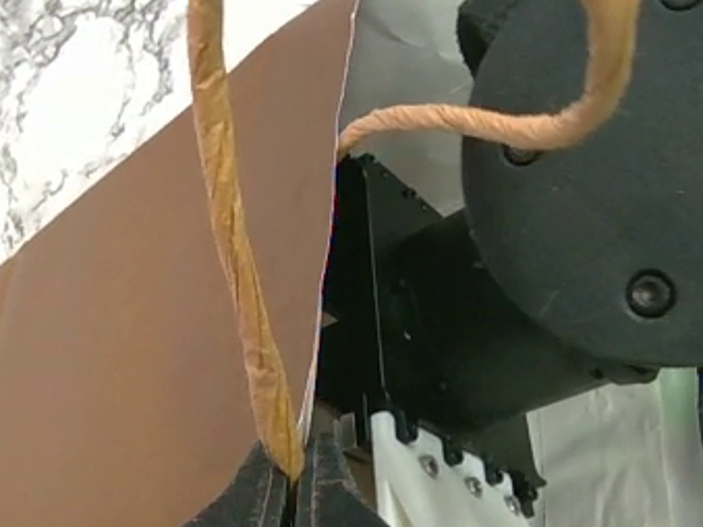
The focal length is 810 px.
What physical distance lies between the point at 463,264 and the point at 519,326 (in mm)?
21

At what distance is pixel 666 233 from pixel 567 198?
1.4 centimetres

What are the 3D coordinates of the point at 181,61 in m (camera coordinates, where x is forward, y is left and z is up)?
(0.535, 0.110, 0.129)

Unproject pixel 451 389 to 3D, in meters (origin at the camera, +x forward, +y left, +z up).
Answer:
(0.207, -0.025, -0.032)

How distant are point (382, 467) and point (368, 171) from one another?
3.29 inches

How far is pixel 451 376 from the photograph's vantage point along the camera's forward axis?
0.206 m

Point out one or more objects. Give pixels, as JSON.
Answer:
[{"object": "twine handle", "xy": [222, 158]}, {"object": "brown paper bag", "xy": [121, 382]}]

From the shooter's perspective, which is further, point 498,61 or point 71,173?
point 71,173

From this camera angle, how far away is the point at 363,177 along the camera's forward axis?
221 millimetres

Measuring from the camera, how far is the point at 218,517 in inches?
3.85

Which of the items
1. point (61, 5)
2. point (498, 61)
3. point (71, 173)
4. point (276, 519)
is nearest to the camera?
point (276, 519)

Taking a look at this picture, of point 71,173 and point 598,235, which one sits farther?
point 71,173

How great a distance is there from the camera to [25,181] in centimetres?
47.3

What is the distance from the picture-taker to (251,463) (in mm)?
122

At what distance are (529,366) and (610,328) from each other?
90 millimetres

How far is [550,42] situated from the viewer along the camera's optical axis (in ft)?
0.377

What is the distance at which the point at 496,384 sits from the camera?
204 mm

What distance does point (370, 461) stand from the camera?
18.5 centimetres
